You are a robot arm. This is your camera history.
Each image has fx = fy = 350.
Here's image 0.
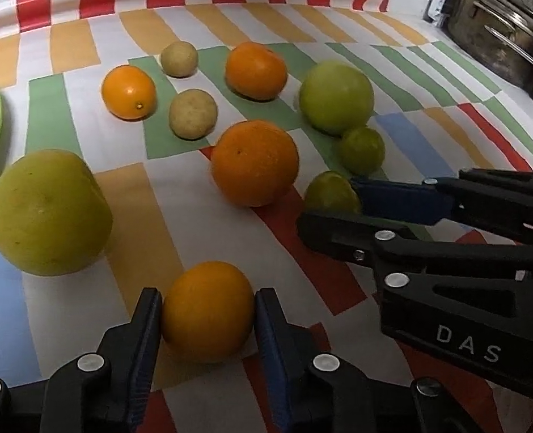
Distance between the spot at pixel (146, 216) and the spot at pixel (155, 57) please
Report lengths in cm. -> 15.5
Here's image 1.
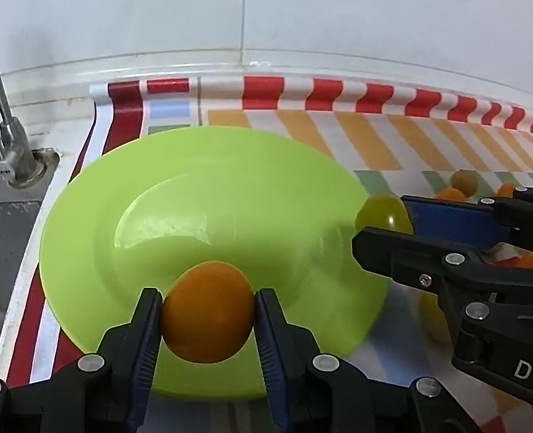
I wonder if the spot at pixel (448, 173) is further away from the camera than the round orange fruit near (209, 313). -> Yep
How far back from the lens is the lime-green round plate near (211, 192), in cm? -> 25.1
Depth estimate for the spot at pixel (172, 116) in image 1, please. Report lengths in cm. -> 33.7
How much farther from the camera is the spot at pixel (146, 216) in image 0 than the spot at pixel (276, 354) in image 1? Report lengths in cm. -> 6.7
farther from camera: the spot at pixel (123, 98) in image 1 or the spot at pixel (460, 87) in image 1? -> spot at pixel (460, 87) in image 1
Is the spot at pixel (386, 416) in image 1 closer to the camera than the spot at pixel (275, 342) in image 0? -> Yep
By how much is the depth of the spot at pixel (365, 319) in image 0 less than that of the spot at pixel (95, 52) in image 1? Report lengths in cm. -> 14.9
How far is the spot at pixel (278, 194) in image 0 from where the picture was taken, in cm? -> 16.0
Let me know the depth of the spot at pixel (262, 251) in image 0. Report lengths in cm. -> 15.7
